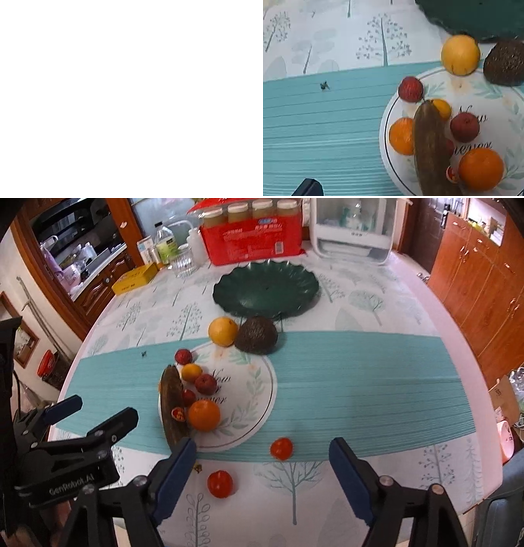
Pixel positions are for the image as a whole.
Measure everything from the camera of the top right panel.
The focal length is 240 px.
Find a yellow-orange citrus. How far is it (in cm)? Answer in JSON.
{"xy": [460, 55], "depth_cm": 29.3}
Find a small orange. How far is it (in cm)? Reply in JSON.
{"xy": [401, 136], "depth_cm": 24.7}
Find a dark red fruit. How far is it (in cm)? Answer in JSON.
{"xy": [464, 126], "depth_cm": 25.5}
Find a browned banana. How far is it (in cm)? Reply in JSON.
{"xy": [441, 181], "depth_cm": 21.0}
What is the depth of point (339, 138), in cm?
27.7
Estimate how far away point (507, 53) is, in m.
0.28
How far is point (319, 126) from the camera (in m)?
0.29
